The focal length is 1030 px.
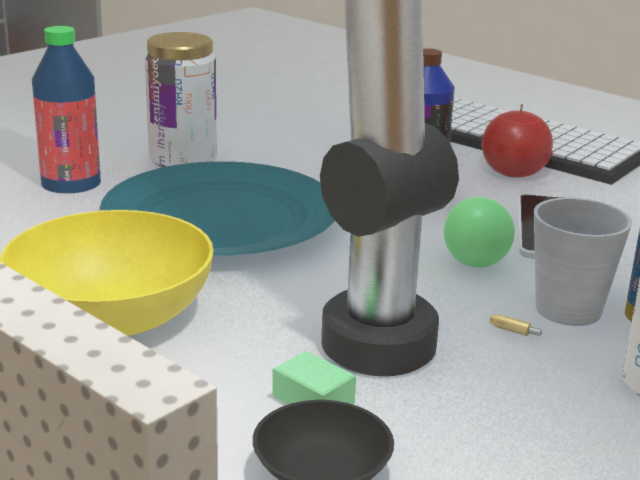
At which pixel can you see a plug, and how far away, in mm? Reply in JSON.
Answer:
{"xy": [514, 325], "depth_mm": 863}

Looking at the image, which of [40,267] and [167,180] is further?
[167,180]

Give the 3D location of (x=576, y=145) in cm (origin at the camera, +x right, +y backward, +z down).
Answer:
(31.3, -125.4, -11.5)

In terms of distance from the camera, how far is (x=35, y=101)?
1082 mm

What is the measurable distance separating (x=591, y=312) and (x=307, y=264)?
265mm

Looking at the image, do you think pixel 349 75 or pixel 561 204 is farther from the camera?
pixel 561 204

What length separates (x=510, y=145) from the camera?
3.782 feet

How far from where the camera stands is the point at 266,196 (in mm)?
1108

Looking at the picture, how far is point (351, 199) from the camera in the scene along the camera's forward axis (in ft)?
2.481

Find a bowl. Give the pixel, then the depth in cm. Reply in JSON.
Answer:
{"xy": [116, 264], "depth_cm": 92.5}

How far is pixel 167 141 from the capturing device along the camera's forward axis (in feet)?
3.823

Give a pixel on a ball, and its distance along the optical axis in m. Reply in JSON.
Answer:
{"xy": [479, 232], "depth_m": 0.939}

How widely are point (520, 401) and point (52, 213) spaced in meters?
0.537

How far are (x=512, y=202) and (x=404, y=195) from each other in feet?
1.369

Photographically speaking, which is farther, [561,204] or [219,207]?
[219,207]

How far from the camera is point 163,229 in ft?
3.032

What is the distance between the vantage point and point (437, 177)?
2.493ft

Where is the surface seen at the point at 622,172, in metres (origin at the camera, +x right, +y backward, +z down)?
(0.352, -1.197, -0.079)

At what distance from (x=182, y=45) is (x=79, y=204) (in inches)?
8.22

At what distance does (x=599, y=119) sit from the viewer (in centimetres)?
140.5

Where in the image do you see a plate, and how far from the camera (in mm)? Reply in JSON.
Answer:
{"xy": [230, 203], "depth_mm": 1091}
